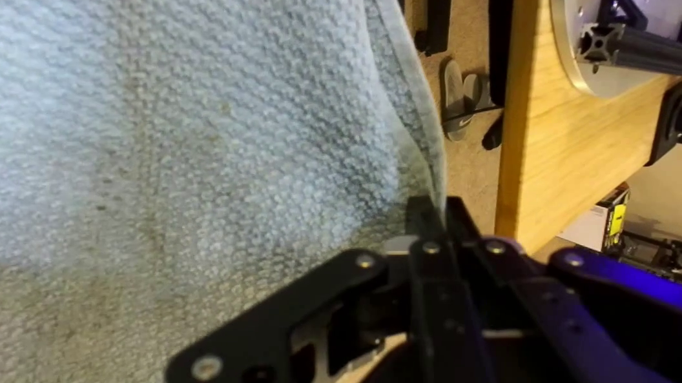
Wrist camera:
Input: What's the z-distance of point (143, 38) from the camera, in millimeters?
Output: 137 mm
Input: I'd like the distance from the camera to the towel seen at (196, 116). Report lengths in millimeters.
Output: 147 mm
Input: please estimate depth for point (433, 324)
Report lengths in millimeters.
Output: 90 mm
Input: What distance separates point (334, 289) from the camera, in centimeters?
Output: 10.9 cm
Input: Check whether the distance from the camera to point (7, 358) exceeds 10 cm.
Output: yes
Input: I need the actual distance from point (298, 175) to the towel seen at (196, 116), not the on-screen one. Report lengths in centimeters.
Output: 3.7 cm
